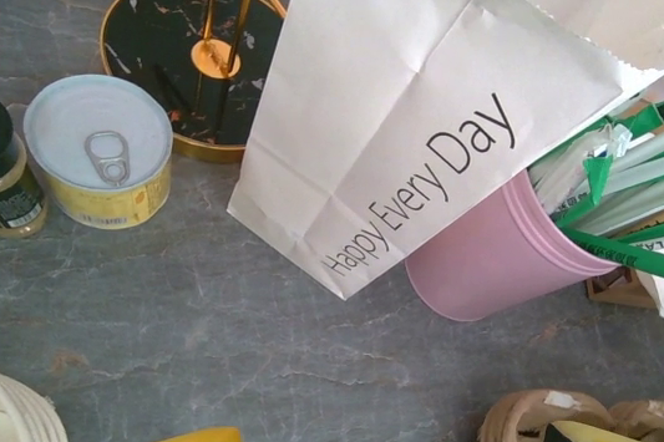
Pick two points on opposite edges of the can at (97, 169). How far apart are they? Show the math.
True size ≈ 9.2 cm
Endpoints: (97, 75), (97, 227)
Apparent size = 227 - 75 = 152 px
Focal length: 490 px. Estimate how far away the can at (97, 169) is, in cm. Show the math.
Distance from the camera = focal length × true size / apparent size = 490 × 9.2 / 152 = 29.7 cm
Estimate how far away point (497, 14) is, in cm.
15.2
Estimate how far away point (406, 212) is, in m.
0.25
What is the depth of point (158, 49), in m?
0.35
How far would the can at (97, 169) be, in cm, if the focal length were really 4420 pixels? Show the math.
Distance from the camera = focal length × true size / apparent size = 4420 × 9.2 / 152 = 267.5 cm
